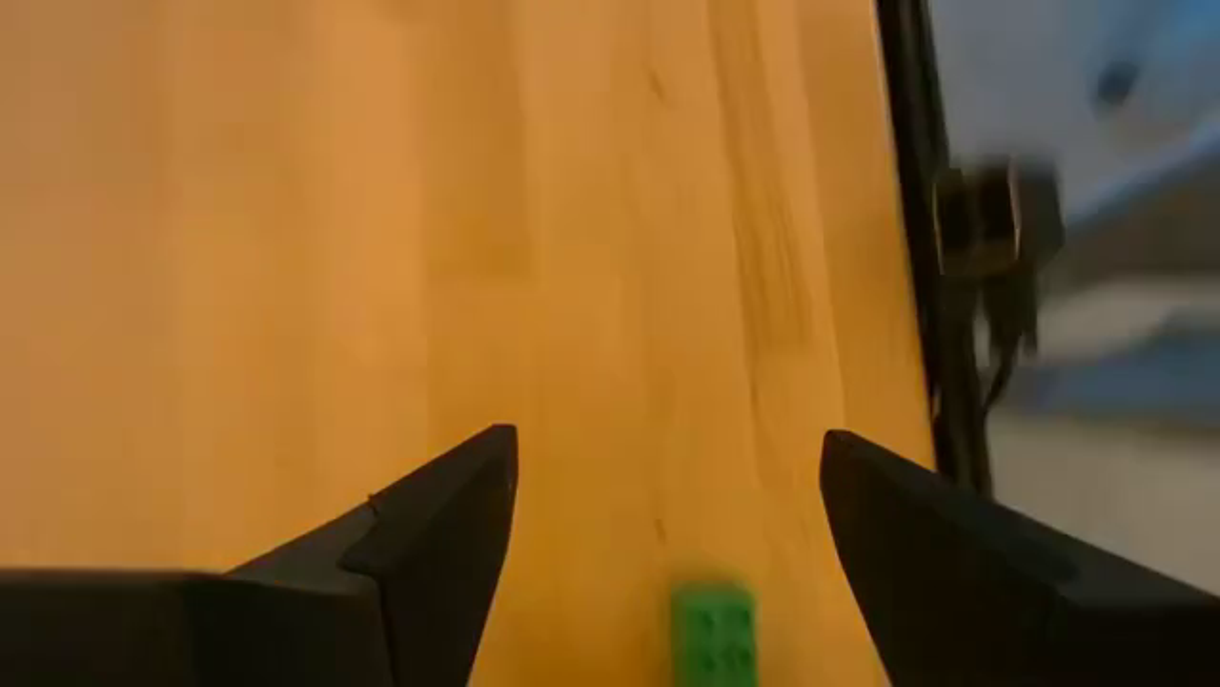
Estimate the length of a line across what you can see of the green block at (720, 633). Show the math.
Real size ≈ 3.7 cm
Edge pixels: (671, 635), (754, 632)
Size in pixels = √((754 - 671)² + (635 - 632)²) = 83 px
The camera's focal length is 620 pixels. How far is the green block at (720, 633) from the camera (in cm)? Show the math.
Depth = focal length · real size / size in pixels = 620 · 3.7 / 83 = 27.6 cm
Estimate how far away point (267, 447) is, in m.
0.249
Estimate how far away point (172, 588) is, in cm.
3.5
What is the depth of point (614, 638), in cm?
27.3
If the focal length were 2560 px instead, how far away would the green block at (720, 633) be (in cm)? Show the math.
Depth = focal length · real size / size in pixels = 2560 · 3.7 / 83 = 114.1 cm
